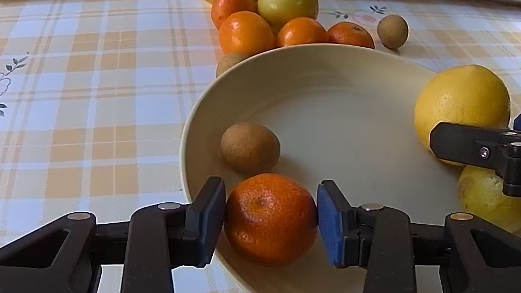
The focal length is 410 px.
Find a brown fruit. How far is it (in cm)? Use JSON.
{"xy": [249, 147], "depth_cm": 19.1}
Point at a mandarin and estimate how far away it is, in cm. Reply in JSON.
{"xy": [270, 219], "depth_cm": 13.4}
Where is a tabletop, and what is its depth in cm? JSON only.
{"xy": [54, 71], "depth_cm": 25.1}
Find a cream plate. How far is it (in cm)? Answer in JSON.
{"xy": [330, 94], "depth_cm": 26.1}
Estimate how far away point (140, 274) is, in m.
0.070
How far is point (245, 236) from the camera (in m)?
0.135
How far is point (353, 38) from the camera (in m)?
0.283
